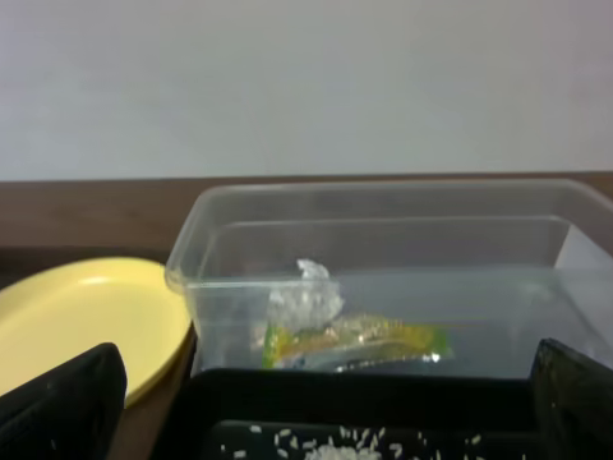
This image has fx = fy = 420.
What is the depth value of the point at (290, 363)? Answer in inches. 11.0in
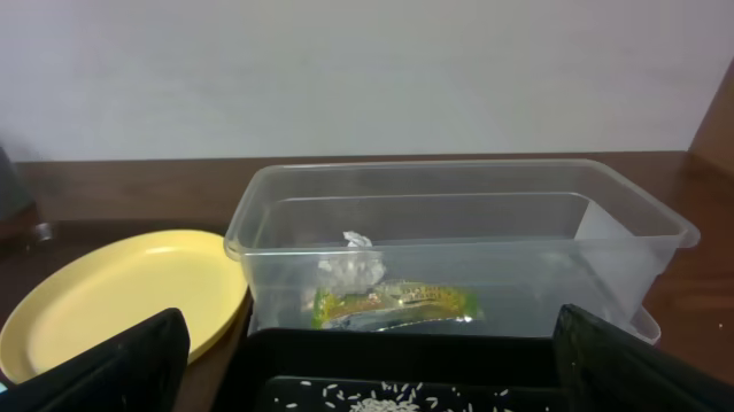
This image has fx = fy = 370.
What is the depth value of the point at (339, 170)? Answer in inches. 13.2in
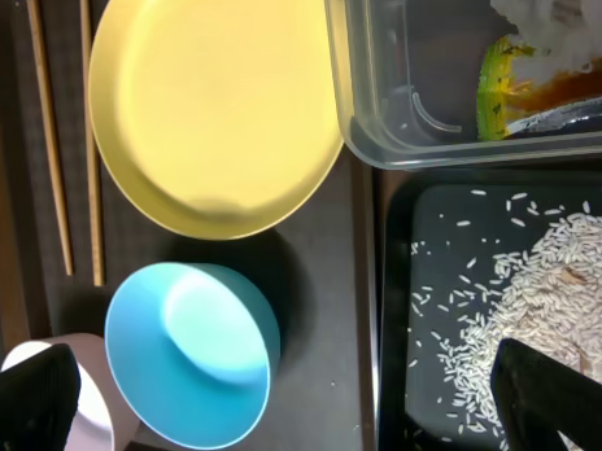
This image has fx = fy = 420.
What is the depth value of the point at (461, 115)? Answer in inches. 8.9in
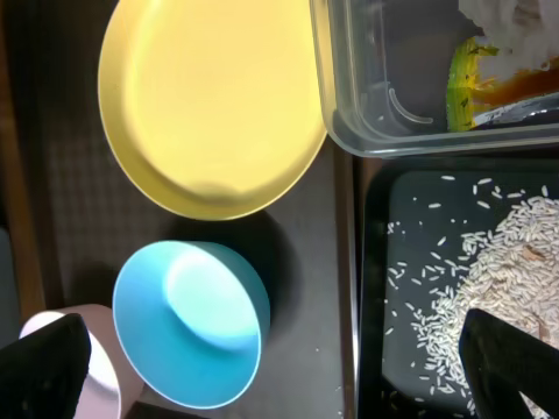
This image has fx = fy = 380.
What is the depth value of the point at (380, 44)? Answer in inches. 9.0in
